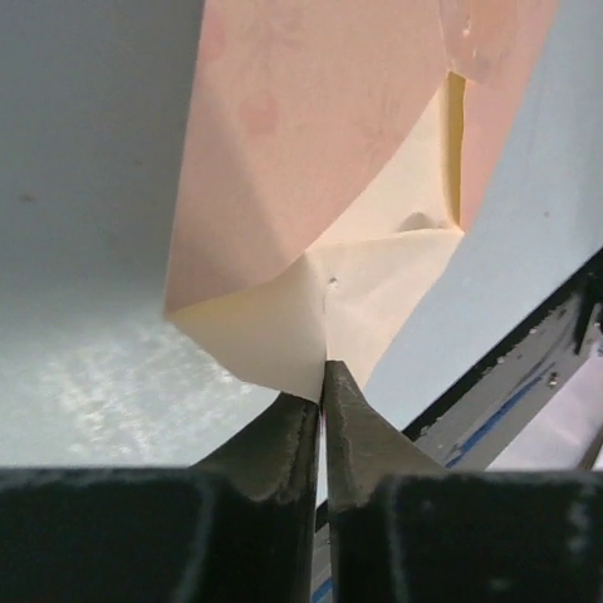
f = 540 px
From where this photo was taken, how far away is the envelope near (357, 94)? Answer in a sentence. The camera is separated from the envelope near (357, 94) by 13.7 cm.
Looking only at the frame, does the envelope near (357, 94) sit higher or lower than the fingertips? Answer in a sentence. The envelope near (357, 94) is higher in the frame.
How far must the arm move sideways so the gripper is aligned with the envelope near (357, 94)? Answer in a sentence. The TCP must translate sideways to align with the envelope near (357, 94), by 0.9 cm right.
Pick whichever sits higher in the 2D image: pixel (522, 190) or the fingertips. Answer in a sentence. In the 2D image, pixel (522, 190) appears higher than the fingertips.
